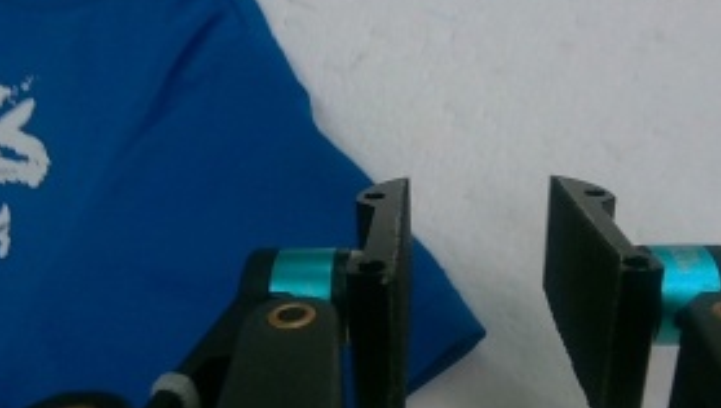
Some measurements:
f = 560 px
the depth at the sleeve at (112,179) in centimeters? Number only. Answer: 17.2
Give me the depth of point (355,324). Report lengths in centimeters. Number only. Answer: 7.7
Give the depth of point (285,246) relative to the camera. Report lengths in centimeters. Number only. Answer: 14.2
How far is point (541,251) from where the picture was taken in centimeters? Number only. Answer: 13.0
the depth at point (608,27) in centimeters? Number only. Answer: 16.1
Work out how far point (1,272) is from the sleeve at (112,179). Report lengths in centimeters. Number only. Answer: 3.9
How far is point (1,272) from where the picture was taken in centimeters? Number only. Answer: 16.8
